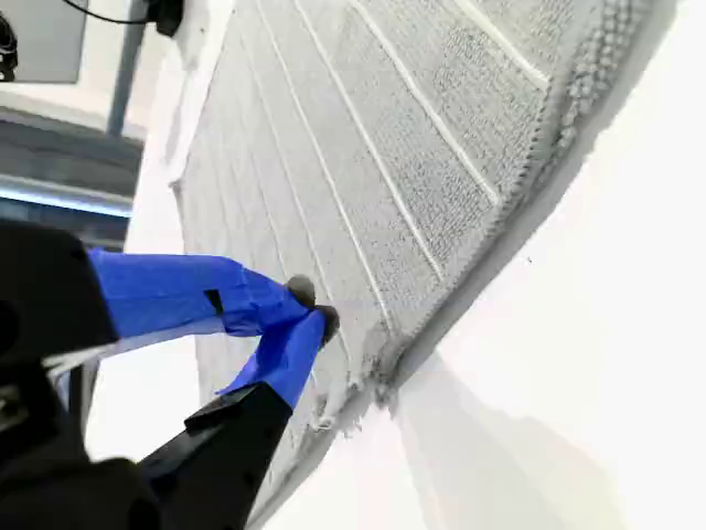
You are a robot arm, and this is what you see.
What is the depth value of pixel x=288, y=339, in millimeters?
Approx. 118 millimeters
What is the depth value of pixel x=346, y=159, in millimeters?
Approx. 188 millimeters
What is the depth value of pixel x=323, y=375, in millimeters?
Approx. 180 millimeters
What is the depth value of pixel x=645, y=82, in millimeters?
Approx. 97 millimeters
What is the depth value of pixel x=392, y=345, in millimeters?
Approx. 148 millimeters
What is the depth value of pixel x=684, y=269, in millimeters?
Approx. 87 millimeters
